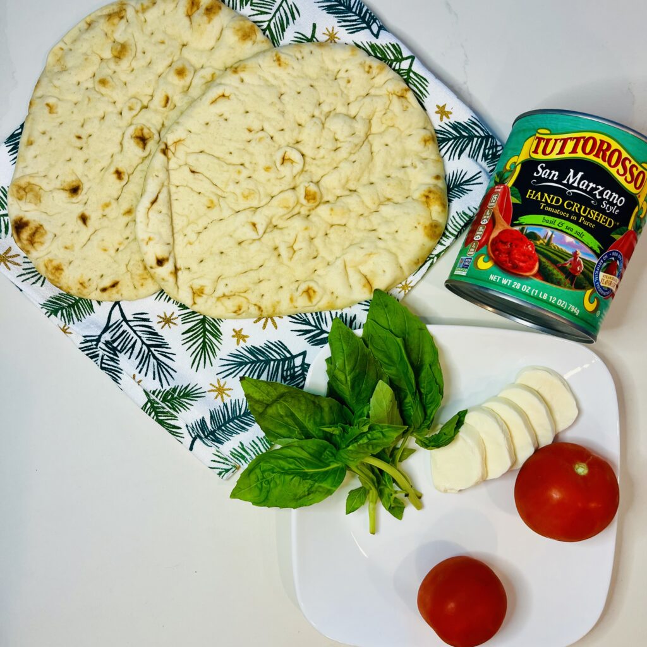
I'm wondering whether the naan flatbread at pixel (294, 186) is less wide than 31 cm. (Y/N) Y
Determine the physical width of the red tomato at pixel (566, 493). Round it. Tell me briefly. Maybe 7 cm.
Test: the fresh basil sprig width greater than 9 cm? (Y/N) Y
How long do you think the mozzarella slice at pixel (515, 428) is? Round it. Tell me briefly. 4 cm or so.
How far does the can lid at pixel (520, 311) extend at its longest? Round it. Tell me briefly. About 11 cm.
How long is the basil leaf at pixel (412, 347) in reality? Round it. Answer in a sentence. It's 9 cm long.
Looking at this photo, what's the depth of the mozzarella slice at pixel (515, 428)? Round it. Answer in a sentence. It's about 62 cm away.
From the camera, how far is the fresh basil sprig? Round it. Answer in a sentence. It's 61 cm away.
